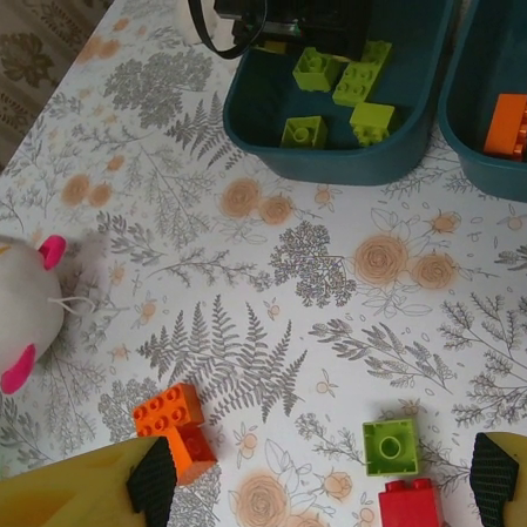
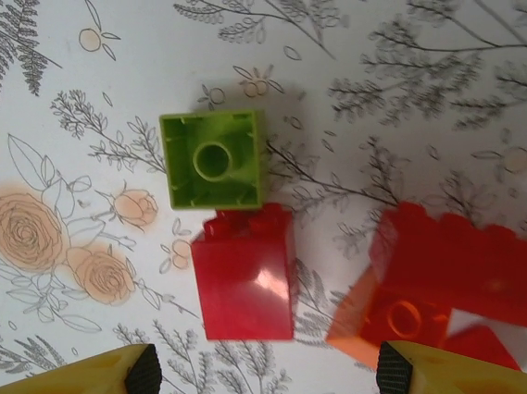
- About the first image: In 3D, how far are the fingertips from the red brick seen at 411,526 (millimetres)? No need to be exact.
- Something like 195 millimeters.
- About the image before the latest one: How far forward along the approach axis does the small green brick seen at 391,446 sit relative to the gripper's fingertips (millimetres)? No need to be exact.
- 143 millimeters ahead.
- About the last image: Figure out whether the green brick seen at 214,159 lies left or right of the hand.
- Pretty sure it's left.
